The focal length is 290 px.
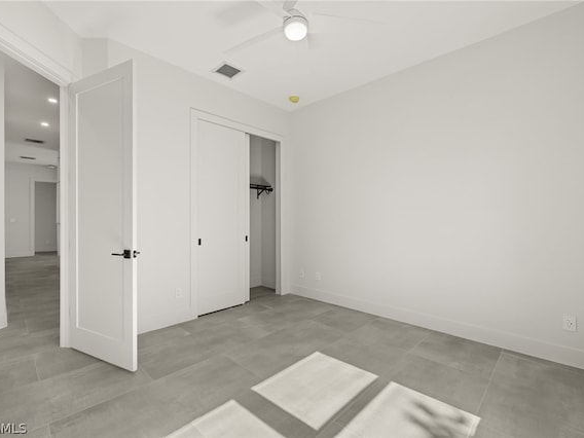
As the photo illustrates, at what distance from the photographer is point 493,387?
221 centimetres

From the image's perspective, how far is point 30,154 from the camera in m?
7.98

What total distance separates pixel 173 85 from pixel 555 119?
3829 millimetres

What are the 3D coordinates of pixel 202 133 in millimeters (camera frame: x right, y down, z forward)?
(-1165, -1108, 3736)

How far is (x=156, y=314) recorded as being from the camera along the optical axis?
321 centimetres

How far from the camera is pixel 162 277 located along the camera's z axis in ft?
10.8

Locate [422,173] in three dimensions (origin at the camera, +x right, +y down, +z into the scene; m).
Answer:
(1.49, -0.53, 3.41)

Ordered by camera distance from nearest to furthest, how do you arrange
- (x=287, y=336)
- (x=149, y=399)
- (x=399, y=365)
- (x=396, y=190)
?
(x=149, y=399)
(x=399, y=365)
(x=287, y=336)
(x=396, y=190)

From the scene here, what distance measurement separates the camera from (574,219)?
2548 mm

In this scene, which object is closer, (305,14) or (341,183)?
(305,14)

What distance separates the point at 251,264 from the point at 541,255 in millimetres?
3955

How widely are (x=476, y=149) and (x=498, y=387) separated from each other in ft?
7.02

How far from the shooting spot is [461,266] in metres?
3.14

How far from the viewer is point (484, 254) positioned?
9.77 ft

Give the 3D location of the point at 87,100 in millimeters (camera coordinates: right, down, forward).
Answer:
(-1829, -1063, 2557)

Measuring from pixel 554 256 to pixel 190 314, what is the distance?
3.73 m

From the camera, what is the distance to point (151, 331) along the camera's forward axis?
313 cm

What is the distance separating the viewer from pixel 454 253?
3.18 m

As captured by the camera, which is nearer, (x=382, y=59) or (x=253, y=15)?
(x=253, y=15)

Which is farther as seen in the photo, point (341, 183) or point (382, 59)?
point (341, 183)

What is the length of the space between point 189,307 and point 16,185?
29.0 feet

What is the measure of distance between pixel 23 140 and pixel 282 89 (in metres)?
7.33

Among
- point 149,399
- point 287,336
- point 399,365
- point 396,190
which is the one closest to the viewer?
point 149,399
